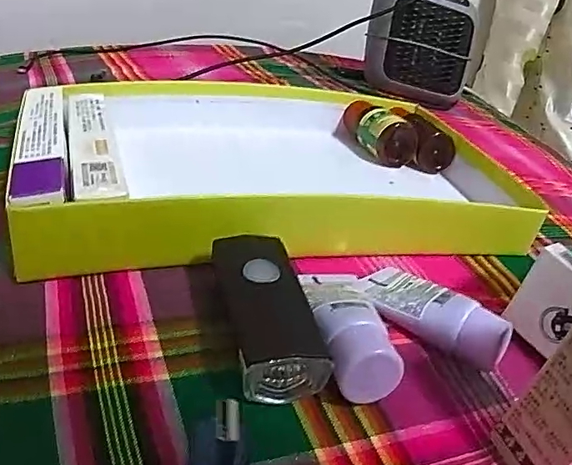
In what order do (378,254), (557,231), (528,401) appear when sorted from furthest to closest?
(557,231) > (378,254) > (528,401)

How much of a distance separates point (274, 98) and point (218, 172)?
0.294ft

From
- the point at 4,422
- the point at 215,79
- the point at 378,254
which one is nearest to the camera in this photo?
the point at 4,422

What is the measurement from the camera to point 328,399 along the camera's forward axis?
16.6cm

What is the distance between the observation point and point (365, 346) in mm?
157

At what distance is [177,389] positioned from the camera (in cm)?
15.7

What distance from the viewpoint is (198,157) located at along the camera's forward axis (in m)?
0.295

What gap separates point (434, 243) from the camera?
25.6cm

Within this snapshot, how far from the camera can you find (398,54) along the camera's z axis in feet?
1.690

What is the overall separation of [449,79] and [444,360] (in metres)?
0.423

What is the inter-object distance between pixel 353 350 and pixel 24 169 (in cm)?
14.2

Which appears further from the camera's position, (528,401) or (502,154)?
(502,154)

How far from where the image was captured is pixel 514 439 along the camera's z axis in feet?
0.505

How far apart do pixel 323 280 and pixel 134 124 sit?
0.560 feet

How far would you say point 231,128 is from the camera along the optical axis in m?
0.339

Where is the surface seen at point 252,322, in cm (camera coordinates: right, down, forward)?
(-1.1, 2.8, 15.8)

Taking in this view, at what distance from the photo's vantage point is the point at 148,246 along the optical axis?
0.197 meters

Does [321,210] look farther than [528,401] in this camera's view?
Yes

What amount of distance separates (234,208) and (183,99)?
147mm

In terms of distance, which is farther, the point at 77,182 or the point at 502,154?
the point at 502,154

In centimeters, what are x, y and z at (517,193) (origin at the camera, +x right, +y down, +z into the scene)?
(14.4, -3.2, 29.9)

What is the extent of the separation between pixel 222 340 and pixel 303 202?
0.220 ft

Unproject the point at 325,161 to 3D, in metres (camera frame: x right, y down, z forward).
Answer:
(0.026, -0.046, 0.324)
